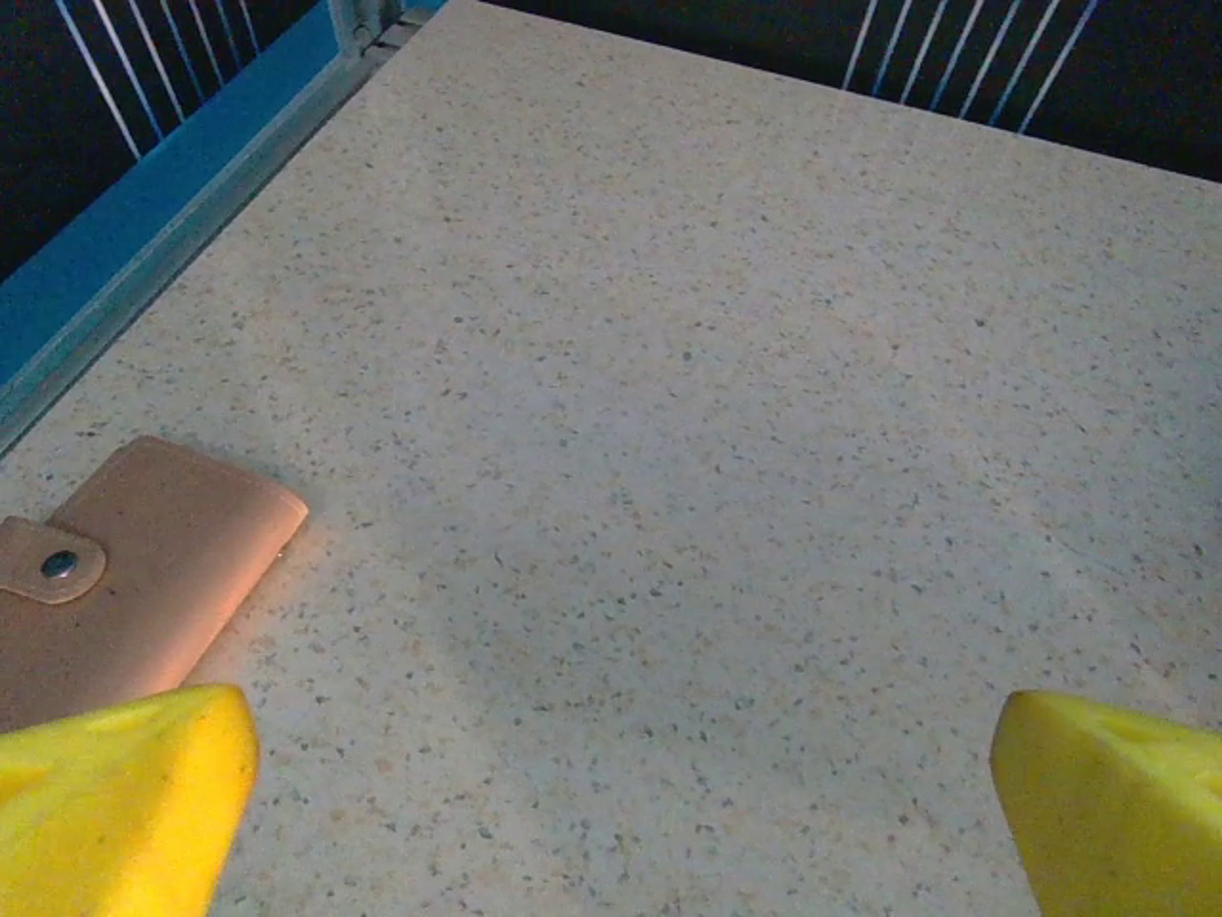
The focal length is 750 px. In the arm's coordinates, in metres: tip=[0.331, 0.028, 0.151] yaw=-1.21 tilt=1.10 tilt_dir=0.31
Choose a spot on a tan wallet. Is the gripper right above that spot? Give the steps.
Tan wallet: pixel (134, 583)
Spot straight below the gripper: (568, 870)
Offset right in the image ~ -0.136 m
Offset up in the image ~ 0.072 m
Image right, in the arm's axes = (cos(yaw), sin(yaw)) = (cos(-1.21), sin(-1.21)) = (0.353, -0.936)
Image up, in the arm's axes = (-sin(yaw), cos(yaw)) = (0.936, 0.353)
Move = offset right * image right + offset up * image up = -0.136 * (0.353, -0.936) + 0.072 * (0.936, 0.353) = (0.019, 0.153) m
Target = tip + move = (0.331, 0.028) + (0.019, 0.153) = (0.350, 0.181) m
Length of the move = sqrt(0.019**2 + 0.153**2) = 0.154 m
Lined up (within 0.02 m)? 0.154 >= 0.02, so no
